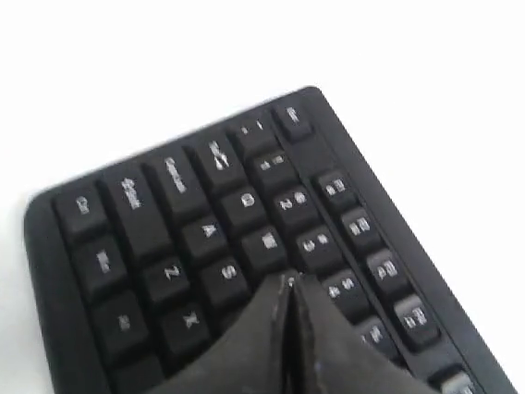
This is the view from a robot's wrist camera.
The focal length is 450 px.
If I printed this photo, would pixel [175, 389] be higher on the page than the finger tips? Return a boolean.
False.
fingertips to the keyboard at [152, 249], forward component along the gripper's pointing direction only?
Roughly 57 mm ahead of the tips.
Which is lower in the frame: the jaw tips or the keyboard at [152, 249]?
The jaw tips are lower in the frame.
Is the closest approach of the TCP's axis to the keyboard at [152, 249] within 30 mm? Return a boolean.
False
